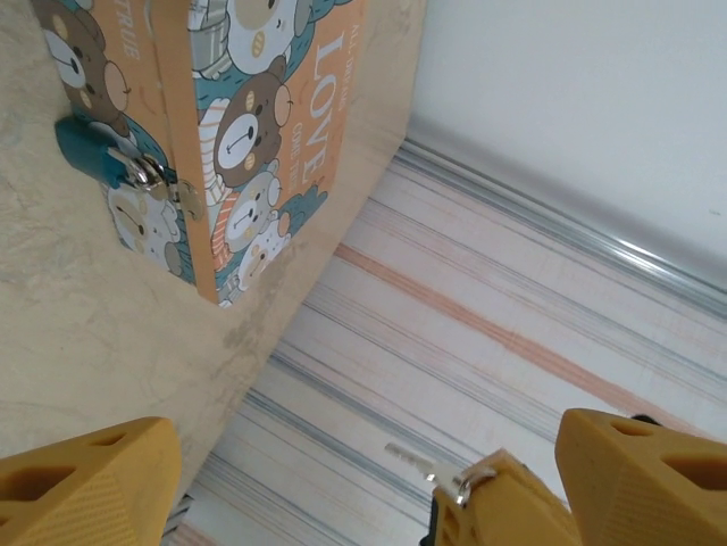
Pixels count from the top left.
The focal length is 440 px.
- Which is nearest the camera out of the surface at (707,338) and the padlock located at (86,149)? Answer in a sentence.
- The padlock located at (86,149) is closer.
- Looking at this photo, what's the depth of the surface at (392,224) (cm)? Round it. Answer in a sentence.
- The camera is 84 cm from the surface at (392,224).
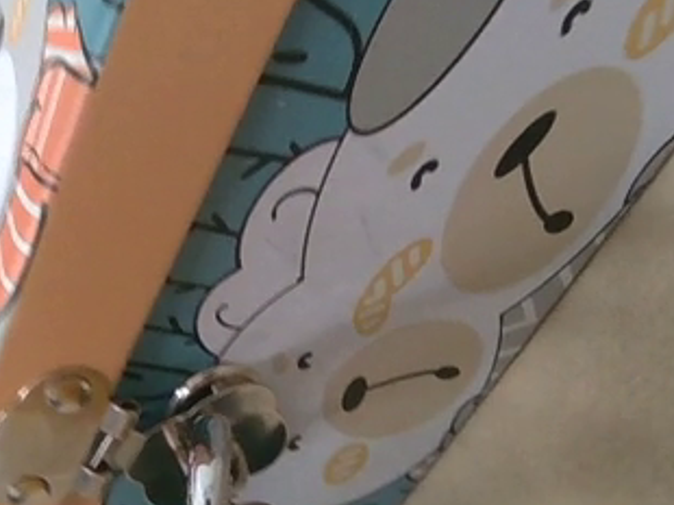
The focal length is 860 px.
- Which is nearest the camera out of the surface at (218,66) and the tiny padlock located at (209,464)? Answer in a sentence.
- The surface at (218,66) is closer.
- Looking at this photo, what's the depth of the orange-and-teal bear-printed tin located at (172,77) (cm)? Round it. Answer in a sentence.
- The camera is 7 cm from the orange-and-teal bear-printed tin located at (172,77).
